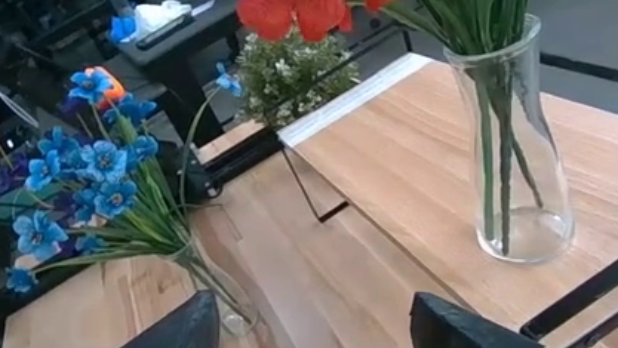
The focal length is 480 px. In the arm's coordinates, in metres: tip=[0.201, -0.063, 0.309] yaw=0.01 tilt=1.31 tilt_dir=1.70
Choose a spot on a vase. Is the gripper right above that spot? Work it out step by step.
Vase: pixel (523, 206)
Where the gripper would land: below the picture
Error right in the picture: about 0.091 m
Error up in the picture: about 0.160 m
Picture right, in the arm's axes = (cos(yaw), sin(yaw)) = (cos(0.01), sin(0.01)) = (1.000, 0.010)
Picture up, in the arm's axes = (-sin(yaw), cos(yaw)) = (-0.010, 1.000)
Move = error right * picture right + error up * picture up = 0.091 * (1.000, 0.010) + 0.160 * (-0.010, 1.000) = (0.089, 0.161) m
New position = tip + move = (0.201, -0.063) + (0.089, 0.161) = (0.290, 0.098) m
Distance to move = sqrt(0.089^2 + 0.161^2) = 0.184 m
Lined up (within 0.02 m)? 0.184 >= 0.02, so no
